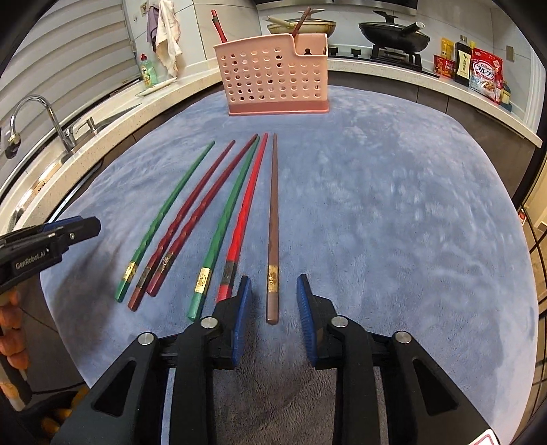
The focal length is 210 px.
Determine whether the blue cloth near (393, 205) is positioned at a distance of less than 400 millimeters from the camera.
yes
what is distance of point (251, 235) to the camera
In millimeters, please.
169 millimeters
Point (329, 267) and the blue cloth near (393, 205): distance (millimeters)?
89 millimeters
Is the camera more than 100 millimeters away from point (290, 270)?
yes
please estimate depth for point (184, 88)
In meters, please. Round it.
0.48 meters
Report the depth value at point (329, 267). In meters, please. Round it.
0.14 meters
